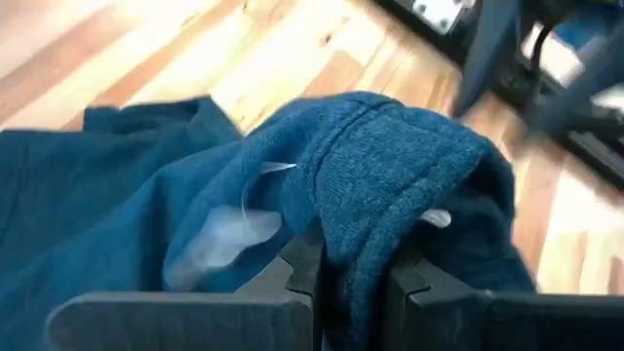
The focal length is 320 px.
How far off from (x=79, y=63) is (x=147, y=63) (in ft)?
0.159

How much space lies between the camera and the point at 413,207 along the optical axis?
77 millimetres

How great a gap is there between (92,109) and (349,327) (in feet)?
0.826

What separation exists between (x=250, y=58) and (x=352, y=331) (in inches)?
10.68

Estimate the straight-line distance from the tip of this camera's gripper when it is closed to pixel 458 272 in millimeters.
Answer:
43

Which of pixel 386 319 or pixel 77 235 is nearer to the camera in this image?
pixel 386 319

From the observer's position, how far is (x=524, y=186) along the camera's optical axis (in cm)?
34.4

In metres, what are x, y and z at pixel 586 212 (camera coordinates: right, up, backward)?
(0.314, -0.039, -0.360)

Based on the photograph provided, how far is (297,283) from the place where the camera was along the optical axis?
0.062 metres

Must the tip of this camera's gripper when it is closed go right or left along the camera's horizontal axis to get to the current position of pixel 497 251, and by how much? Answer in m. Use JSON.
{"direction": "right", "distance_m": 0.055}

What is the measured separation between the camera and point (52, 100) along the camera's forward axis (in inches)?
9.10

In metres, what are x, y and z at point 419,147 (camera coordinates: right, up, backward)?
(0.029, 0.008, -0.086)

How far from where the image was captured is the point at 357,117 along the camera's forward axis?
9.8 centimetres

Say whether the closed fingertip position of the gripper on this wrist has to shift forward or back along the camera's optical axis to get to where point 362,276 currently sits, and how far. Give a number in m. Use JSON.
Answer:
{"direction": "back", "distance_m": 0.035}

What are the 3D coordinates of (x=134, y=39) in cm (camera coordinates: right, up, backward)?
(-15.3, 11.8, -26.5)

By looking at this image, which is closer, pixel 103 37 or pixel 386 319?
pixel 386 319

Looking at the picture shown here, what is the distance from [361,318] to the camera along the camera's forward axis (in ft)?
0.250

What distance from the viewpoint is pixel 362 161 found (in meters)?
0.088

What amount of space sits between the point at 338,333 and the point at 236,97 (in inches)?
9.30

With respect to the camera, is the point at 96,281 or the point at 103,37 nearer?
the point at 96,281

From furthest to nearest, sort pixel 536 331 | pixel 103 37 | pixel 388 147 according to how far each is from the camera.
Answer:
pixel 103 37
pixel 388 147
pixel 536 331

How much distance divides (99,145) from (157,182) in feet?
0.197

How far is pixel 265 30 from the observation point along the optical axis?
0.309 metres

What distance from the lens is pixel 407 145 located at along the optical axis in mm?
87

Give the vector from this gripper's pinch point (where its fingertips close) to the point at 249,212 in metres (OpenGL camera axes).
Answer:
(-0.037, 0.005, -0.022)

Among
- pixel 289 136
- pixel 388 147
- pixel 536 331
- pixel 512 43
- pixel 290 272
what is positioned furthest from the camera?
pixel 512 43
